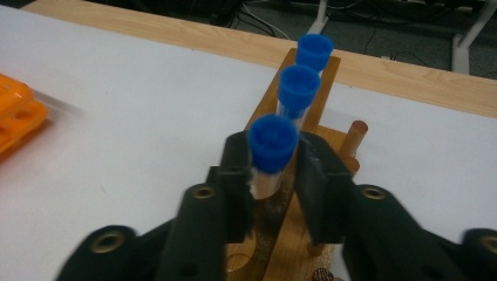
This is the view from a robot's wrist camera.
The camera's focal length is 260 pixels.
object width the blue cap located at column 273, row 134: 1.4 centimetres
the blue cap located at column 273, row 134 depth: 8.1 centimetres
